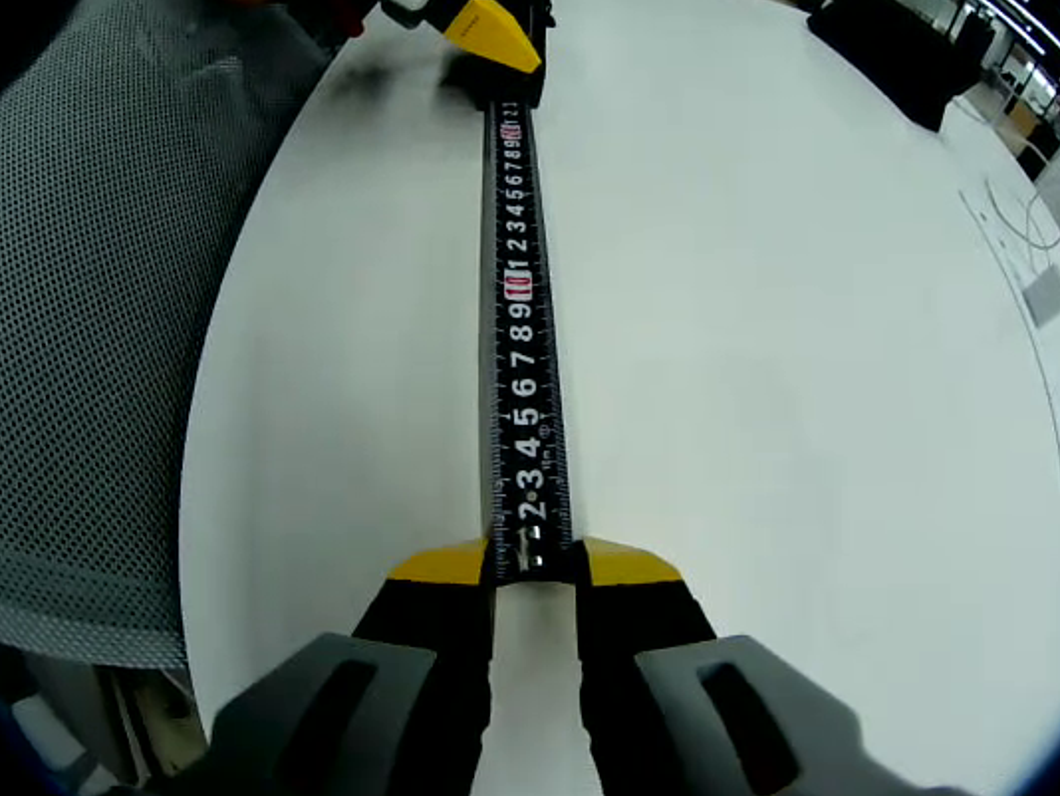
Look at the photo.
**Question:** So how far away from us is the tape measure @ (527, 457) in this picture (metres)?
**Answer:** Measured from the camera, the tape measure @ (527, 457) is 0.12 metres away.

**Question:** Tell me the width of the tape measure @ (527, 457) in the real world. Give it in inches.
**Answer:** The physical width of the tape measure @ (527, 457) comes out to 1 inch.

